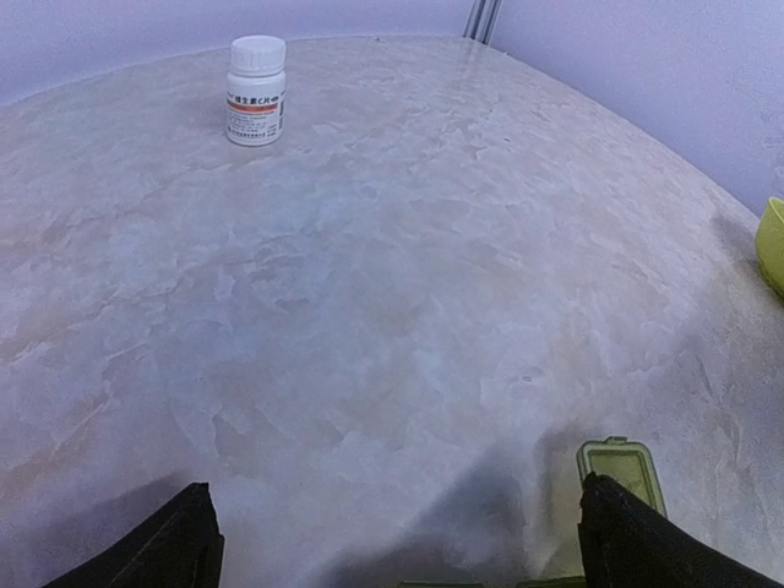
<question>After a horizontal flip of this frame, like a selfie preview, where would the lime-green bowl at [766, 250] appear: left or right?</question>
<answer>left</answer>
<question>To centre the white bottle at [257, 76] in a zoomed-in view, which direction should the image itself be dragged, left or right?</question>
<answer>right</answer>
